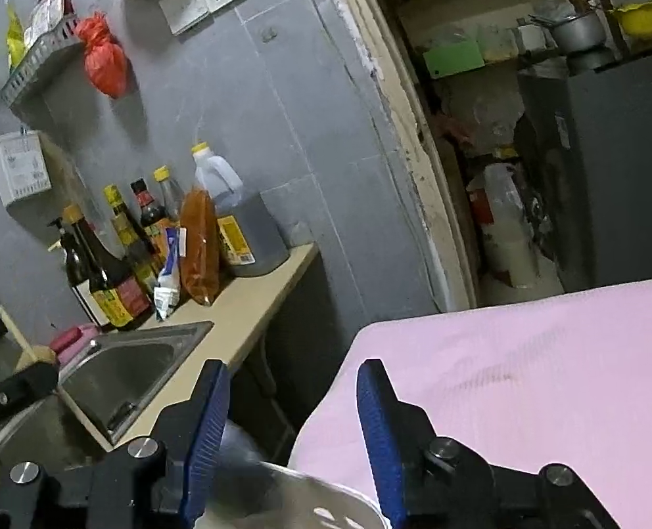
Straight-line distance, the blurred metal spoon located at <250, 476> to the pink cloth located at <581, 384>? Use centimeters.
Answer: about 25.3 cm
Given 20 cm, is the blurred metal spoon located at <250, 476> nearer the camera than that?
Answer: yes
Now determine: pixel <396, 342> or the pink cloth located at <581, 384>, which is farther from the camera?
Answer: pixel <396, 342>
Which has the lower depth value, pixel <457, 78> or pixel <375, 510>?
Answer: pixel <375, 510>
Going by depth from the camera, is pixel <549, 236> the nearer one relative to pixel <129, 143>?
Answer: no
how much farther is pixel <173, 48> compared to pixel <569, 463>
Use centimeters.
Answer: about 42.2 cm
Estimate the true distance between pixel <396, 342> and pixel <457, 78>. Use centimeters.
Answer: about 160.4 cm
